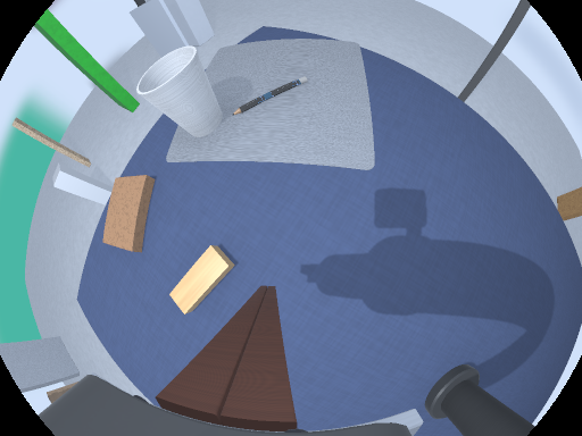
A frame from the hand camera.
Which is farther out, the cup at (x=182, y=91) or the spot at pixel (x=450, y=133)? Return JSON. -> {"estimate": "spot at pixel (x=450, y=133)"}
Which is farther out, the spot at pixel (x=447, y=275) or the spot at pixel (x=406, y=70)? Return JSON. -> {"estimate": "spot at pixel (x=406, y=70)"}
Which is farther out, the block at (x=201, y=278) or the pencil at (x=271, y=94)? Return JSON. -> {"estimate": "pencil"}
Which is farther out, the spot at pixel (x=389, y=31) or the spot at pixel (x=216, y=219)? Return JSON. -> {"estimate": "spot at pixel (x=389, y=31)"}
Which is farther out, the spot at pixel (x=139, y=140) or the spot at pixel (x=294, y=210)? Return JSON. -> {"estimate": "spot at pixel (x=139, y=140)"}
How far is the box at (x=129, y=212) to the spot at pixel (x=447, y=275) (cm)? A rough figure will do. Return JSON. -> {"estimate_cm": 42}
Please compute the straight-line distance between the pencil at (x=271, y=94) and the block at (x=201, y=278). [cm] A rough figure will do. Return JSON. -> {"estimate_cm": 25}
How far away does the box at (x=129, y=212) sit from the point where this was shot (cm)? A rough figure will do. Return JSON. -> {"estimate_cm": 22}
